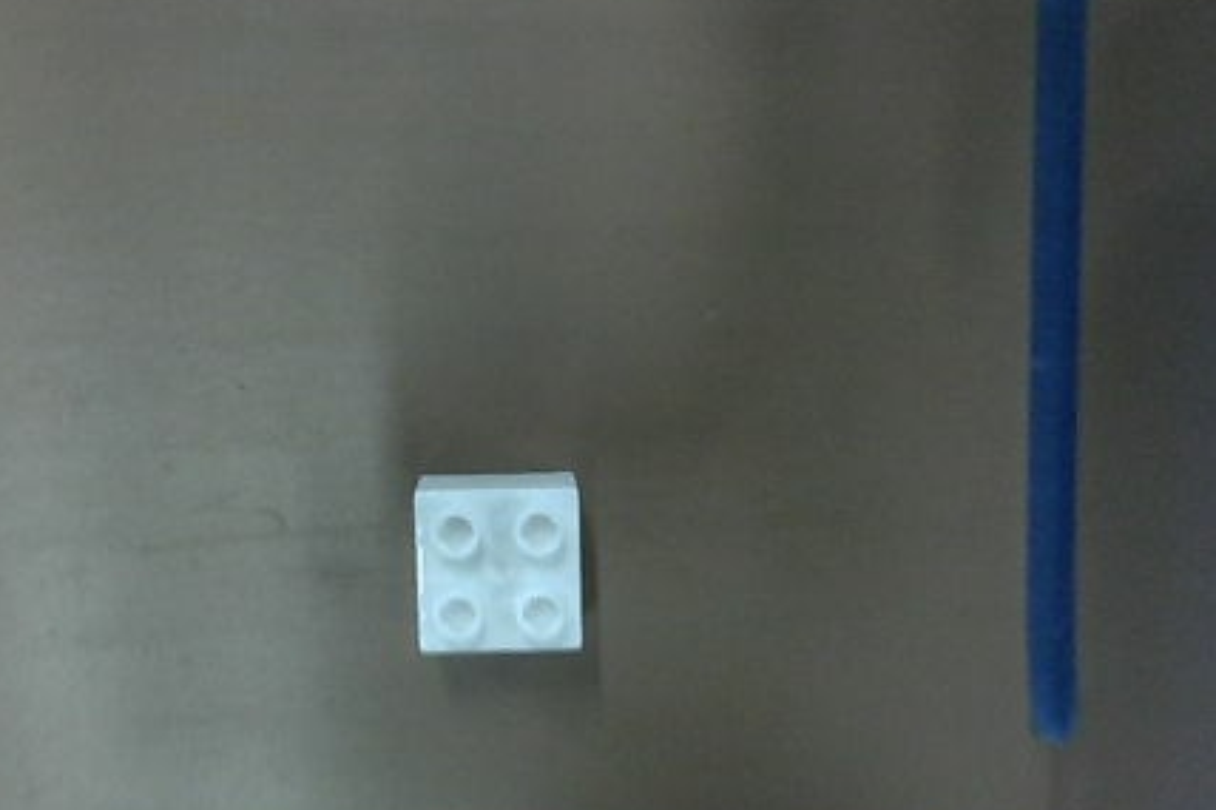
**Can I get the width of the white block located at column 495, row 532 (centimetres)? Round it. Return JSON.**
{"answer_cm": 3}

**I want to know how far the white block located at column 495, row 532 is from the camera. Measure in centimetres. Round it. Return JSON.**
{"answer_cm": 25}

